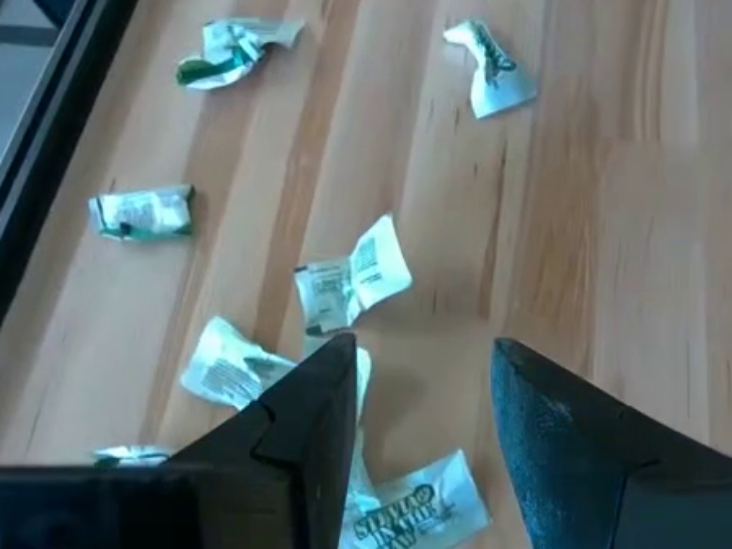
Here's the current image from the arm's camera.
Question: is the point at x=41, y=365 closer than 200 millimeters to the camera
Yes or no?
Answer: No.

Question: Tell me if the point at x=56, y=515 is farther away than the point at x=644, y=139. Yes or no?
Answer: No.

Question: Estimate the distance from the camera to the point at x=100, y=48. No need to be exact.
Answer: 314 millimeters.

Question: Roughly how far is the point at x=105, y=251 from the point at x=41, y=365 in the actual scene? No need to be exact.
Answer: 61 millimeters.

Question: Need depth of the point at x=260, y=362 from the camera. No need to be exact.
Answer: 227 millimeters.

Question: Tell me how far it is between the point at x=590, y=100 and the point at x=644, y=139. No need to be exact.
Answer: 33 millimeters.

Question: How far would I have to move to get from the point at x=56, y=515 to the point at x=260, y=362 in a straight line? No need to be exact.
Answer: 193 millimeters.

